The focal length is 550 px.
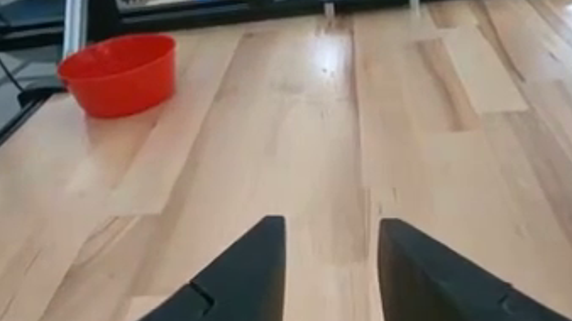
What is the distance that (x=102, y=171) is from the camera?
0.445 m

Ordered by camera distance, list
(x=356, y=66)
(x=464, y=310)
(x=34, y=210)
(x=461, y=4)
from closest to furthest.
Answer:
1. (x=464, y=310)
2. (x=34, y=210)
3. (x=356, y=66)
4. (x=461, y=4)

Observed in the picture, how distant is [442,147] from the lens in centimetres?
40.5

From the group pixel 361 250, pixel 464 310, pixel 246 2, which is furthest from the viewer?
pixel 246 2

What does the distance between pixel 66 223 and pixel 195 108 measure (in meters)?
0.173

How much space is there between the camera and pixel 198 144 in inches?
18.14

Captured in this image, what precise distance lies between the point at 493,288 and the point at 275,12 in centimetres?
68.1

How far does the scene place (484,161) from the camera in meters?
0.383

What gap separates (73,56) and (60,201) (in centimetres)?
20.3

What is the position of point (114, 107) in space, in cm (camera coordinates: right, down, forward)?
(-16.3, -5.1, 52.1)

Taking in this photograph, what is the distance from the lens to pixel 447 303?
72 mm

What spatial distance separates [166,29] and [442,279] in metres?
0.717

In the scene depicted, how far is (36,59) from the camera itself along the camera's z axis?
783 mm

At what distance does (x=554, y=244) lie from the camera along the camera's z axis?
1.003 ft

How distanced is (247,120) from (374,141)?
0.119 m

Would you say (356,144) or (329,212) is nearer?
(329,212)

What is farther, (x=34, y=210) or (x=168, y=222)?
(x=34, y=210)

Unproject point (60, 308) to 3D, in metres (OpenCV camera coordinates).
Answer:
(-0.131, 0.086, 0.320)

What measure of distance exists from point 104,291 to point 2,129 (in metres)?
0.298

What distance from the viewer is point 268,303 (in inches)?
2.98

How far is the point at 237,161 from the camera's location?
43.1 centimetres

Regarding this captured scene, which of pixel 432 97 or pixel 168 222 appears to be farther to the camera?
pixel 432 97

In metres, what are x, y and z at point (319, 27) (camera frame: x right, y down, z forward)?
(0.040, -0.163, 0.668)
